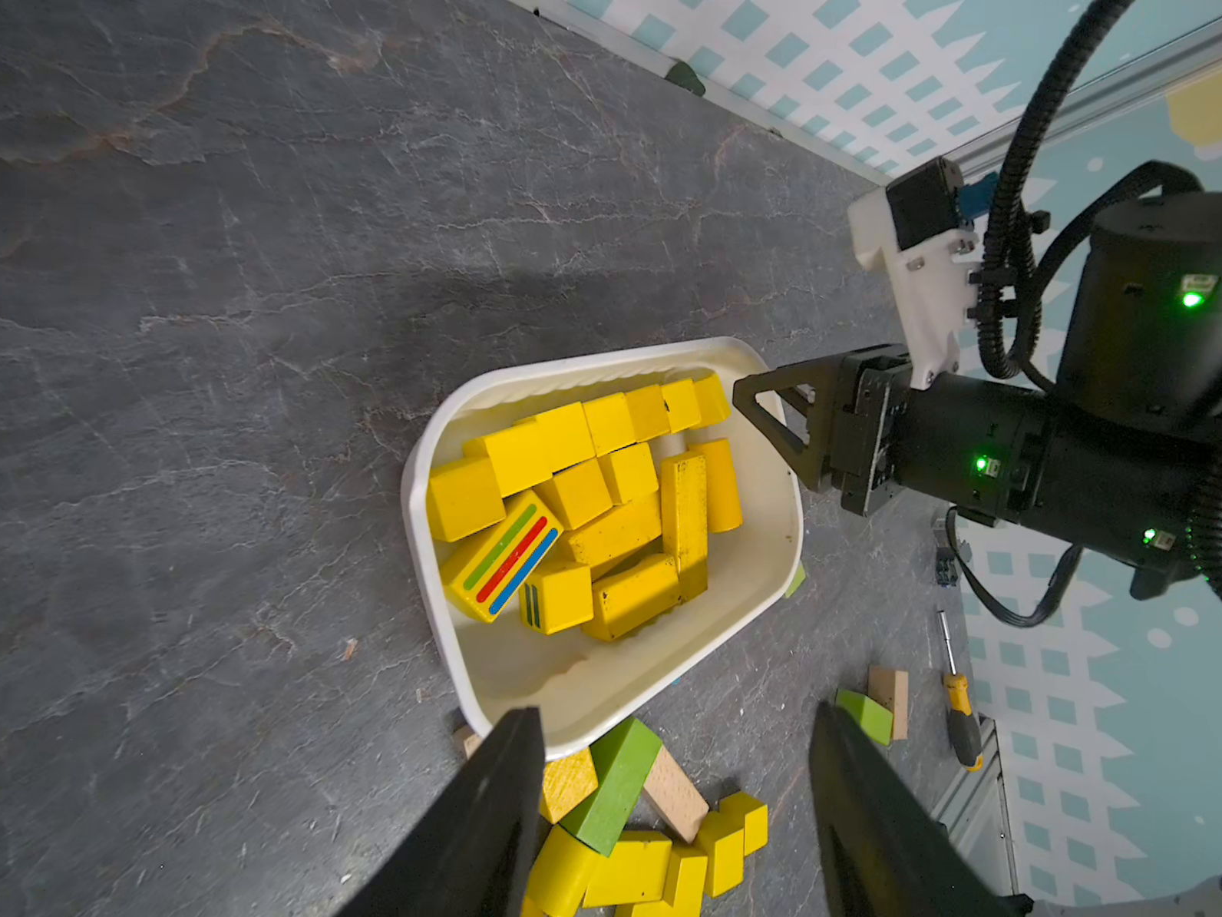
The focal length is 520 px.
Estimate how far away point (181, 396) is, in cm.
20.1
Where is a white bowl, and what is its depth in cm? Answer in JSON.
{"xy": [586, 680], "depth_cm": 27.4}
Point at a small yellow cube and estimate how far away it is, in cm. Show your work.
Position in the image: (463, 497)
Opposite edges: (450, 464), (472, 533)
Size in pixels = sqrt((472 - 450)^2 + (533 - 464)^2) = 72 px
Physical size: about 3.1 cm
Distance = focal length * physical size / size in pixels = 520 * 3.1 / 72 = 22.4 cm
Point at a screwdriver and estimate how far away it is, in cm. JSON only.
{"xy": [965, 734], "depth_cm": 62.2}
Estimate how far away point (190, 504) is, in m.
0.200
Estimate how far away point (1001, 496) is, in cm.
21.8
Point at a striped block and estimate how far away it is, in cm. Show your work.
Position in the image: (483, 574)
Opposite edges: (478, 534), (527, 576)
Size in pixels = sqrt((527 - 478)^2 + (576 - 534)^2) = 65 px
Physical size: about 3.1 cm
Distance = focal length * physical size / size in pixels = 520 * 3.1 / 65 = 24.8 cm
